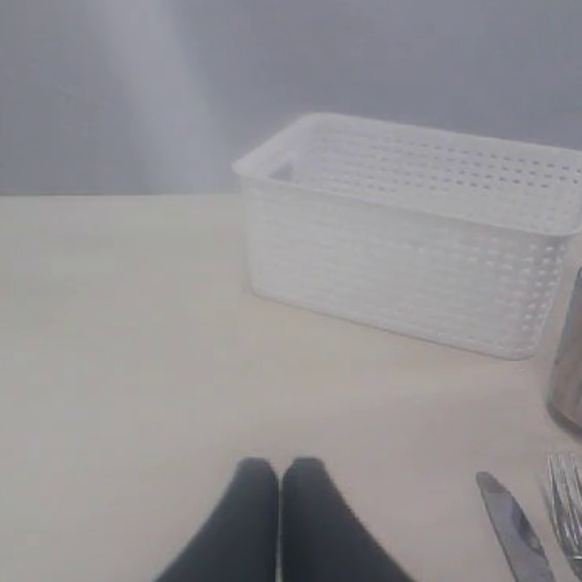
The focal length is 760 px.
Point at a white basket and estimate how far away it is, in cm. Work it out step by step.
Location: (428, 234)
Edges: (242, 186), (560, 258)
Apparent span = √((560 − 242)² + (258 − 186)²) = 326 px
Physical span ≈ 19.6 cm
Distance = focal length × physical span ÷ apparent span = 760 × 19.6 ÷ 326 = 45.7 cm
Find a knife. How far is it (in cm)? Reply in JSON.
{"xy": [522, 545], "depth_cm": 35.0}
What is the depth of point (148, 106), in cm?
79.5
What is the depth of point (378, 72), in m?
0.80
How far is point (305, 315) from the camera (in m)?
0.52
